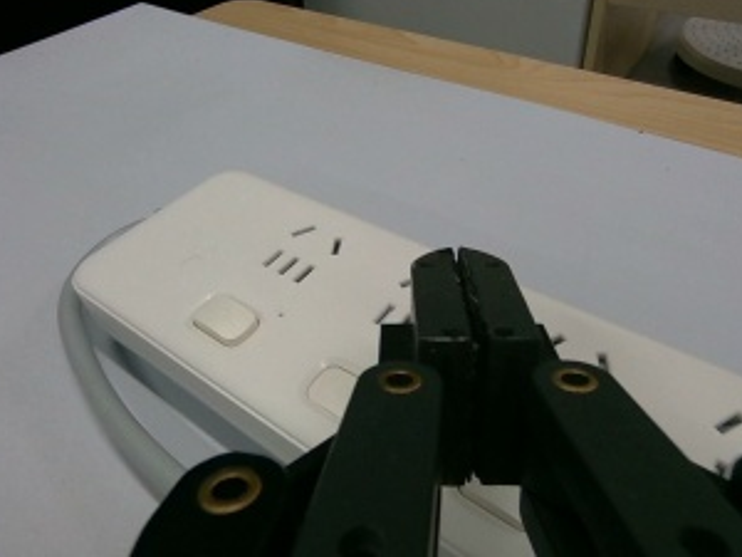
In reality, the square white button near (226, 320) is 1 cm wide.
From the lens, the white power strip near (246, 290) is about 15 cm away.
